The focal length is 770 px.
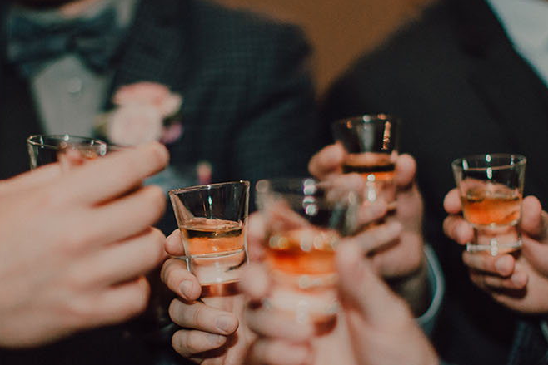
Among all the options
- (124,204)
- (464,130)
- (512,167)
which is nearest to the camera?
(124,204)

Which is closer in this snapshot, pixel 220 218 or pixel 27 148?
pixel 220 218

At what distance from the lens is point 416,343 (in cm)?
116

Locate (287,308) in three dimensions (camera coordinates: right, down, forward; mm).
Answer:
(19, 188, 1147)

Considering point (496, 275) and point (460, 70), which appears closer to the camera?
point (496, 275)

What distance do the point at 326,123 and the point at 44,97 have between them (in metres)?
0.90

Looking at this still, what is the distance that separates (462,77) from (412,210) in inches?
20.1

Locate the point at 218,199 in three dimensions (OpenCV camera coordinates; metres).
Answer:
(-0.10, 0.03, 1.32)

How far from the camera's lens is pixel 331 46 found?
3640mm

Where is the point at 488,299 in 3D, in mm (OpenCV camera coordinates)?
(574, 319, 2143)

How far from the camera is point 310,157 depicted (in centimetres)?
241

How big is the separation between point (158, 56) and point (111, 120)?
24cm

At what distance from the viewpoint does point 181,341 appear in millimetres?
1308

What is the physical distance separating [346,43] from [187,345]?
2575mm

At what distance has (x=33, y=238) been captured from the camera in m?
1.12

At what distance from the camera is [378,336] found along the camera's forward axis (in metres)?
1.13

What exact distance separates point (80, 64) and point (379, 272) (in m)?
1.19

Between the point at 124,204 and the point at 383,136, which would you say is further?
the point at 383,136

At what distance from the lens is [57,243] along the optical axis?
1.12m

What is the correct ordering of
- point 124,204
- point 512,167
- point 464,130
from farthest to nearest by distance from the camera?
point 464,130 > point 512,167 > point 124,204

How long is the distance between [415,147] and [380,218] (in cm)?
54

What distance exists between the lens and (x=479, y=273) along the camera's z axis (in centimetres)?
175

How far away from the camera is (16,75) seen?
2349 mm
